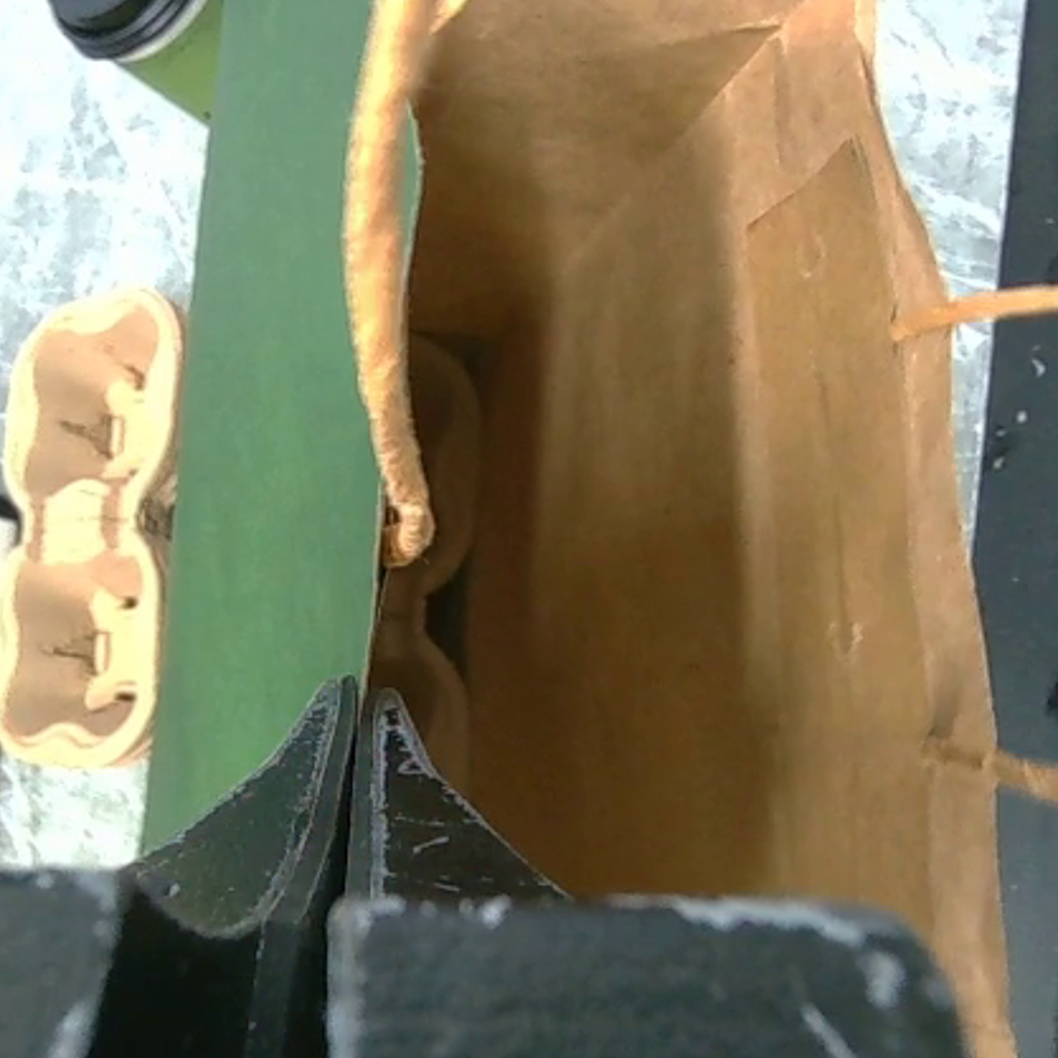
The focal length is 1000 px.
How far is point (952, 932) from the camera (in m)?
0.17
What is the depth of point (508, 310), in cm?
34.1
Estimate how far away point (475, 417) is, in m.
0.37
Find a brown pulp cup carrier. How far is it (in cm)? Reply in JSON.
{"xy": [90, 435], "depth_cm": 49.0}
